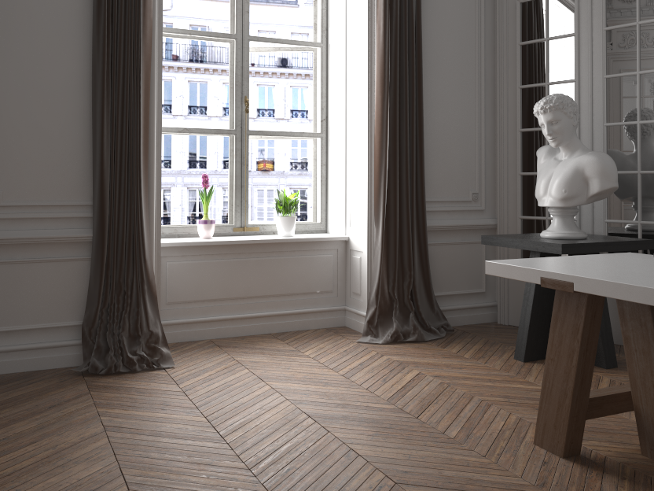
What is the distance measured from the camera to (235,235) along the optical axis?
5364mm

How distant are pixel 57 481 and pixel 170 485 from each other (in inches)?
16.6

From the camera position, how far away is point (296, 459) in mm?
2859

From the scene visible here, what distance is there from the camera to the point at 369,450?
9.68ft

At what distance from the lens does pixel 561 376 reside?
9.27 feet

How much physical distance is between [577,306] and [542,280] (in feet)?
0.53

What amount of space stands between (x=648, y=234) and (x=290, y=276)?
98.5 inches

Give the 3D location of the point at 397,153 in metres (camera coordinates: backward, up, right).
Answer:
(-4.94, 0.66, 0.51)

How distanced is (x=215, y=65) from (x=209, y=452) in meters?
5.96

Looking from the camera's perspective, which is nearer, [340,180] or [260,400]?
[260,400]

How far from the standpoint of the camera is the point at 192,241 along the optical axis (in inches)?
191

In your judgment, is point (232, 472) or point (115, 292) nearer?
point (232, 472)

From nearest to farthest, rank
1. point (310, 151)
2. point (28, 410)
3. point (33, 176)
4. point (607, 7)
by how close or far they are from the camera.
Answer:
point (28, 410) → point (33, 176) → point (607, 7) → point (310, 151)

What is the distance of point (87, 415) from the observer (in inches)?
134

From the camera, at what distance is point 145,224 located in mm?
4294

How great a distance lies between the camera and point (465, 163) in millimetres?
5385

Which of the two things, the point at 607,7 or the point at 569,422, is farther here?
the point at 607,7

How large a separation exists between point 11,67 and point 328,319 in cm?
280

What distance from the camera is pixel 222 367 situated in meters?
4.24

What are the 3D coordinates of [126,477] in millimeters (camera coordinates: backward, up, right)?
(-2712, -852, -741)

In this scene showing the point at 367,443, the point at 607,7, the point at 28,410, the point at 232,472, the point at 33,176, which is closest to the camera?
the point at 232,472

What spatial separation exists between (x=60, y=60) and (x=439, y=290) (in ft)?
10.2

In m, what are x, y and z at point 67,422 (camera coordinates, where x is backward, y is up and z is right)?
(-3.31, -0.80, -1.18)
